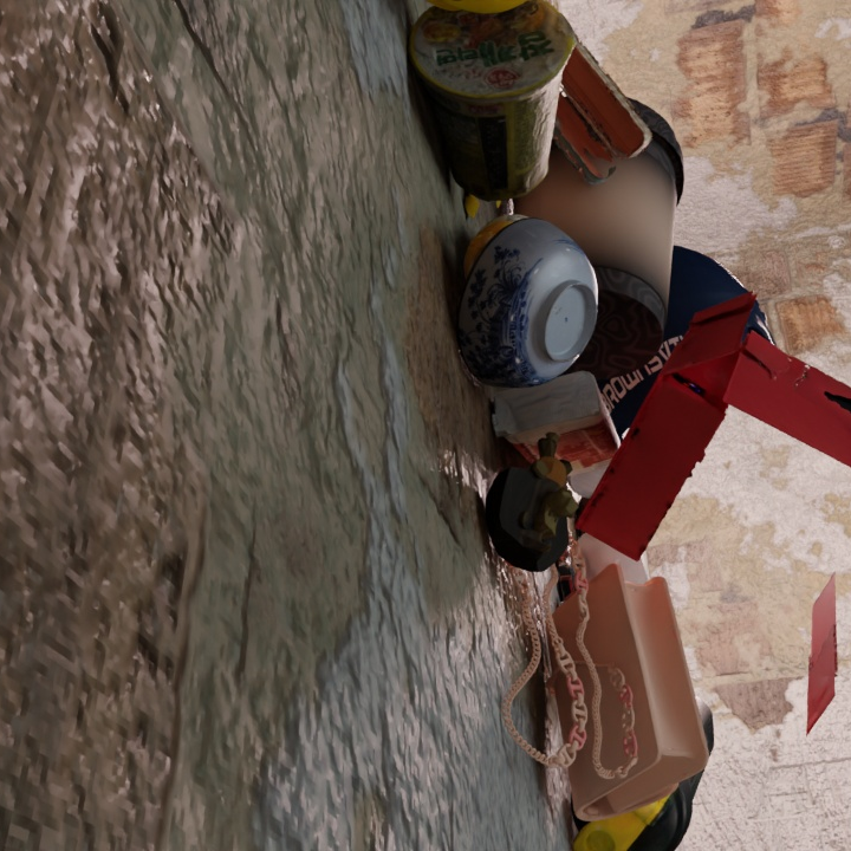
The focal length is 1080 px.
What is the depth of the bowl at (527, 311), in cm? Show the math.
Opposite edges: (517, 214), (517, 388)
Real span ≈ 11.1 cm
Span in the image = 388 - 214 = 174 px
Distance from the camera = focal length × real span / span in the image = 1080 × 11.1 / 174 = 68.9 cm
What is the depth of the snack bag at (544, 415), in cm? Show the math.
Opposite edges: (491, 423), (612, 423)
Real span ≈ 9.6 cm
Span in the image = 612 - 491 = 121 px
Distance from the camera = focal length × real span / span in the image = 1080 × 9.6 / 121 = 85.7 cm
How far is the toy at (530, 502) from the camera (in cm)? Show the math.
Opposite edges: (542, 437), (542, 571)
Real span ≈ 8.6 cm
Span in the image = 571 - 437 = 134 px
Distance from the camera = focal length × real span / span in the image = 1080 × 8.6 / 134 = 69.3 cm
